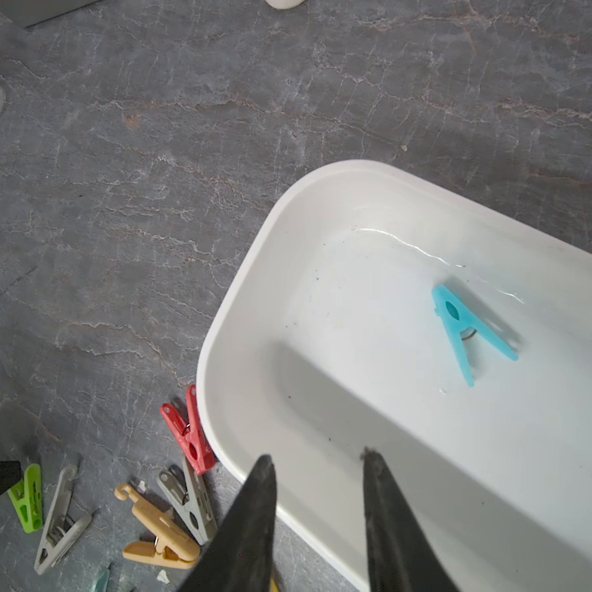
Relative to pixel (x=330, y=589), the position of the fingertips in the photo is higher.
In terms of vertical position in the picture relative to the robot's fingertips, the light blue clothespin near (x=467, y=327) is further up.
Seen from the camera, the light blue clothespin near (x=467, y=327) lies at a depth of 0.19 metres.
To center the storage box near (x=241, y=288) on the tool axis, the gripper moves 0.04 metres to the left and 0.01 metres up.
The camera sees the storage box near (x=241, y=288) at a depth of 0.18 metres.
